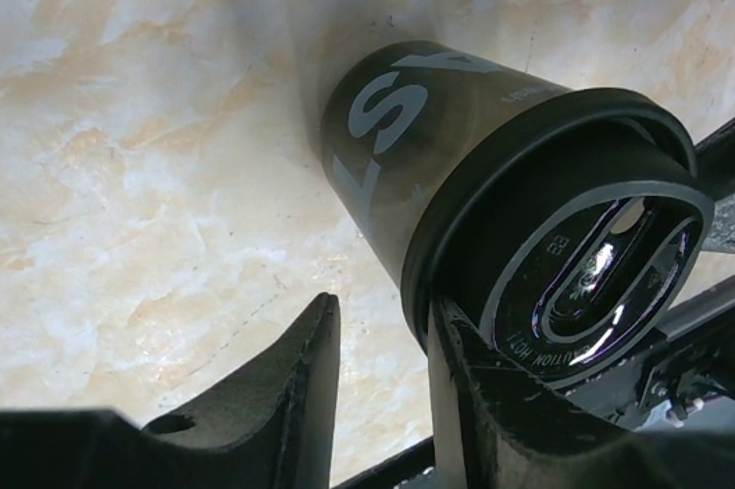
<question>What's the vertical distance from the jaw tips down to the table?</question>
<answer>About 8.8cm.</answer>
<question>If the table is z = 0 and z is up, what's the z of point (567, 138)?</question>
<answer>About 9.6cm.</answer>
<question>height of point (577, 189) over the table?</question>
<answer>About 10.8cm.</answer>
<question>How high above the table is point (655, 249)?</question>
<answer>About 11.3cm.</answer>
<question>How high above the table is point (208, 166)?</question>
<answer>About 0.0cm.</answer>
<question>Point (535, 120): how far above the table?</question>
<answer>About 9.1cm.</answer>
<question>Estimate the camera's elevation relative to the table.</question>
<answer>About 18.3cm.</answer>
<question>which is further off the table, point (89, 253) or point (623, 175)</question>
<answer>Point (623, 175).</answer>
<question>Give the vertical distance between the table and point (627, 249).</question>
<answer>About 10.8cm.</answer>
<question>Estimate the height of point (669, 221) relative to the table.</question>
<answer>About 11.2cm.</answer>
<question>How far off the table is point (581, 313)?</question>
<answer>About 10.8cm.</answer>
